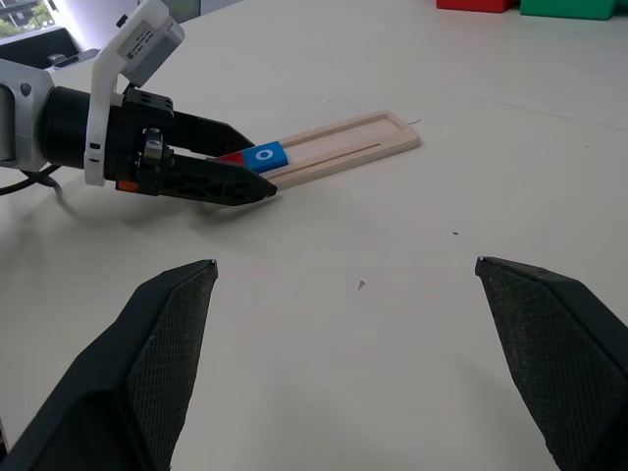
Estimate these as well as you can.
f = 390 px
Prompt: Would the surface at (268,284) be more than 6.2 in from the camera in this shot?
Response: yes

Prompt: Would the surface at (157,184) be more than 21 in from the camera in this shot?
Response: no

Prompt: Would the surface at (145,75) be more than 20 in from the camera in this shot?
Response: no

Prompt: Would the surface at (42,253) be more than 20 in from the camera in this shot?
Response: no

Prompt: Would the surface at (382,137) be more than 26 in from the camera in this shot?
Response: no

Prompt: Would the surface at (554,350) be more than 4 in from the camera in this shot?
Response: no

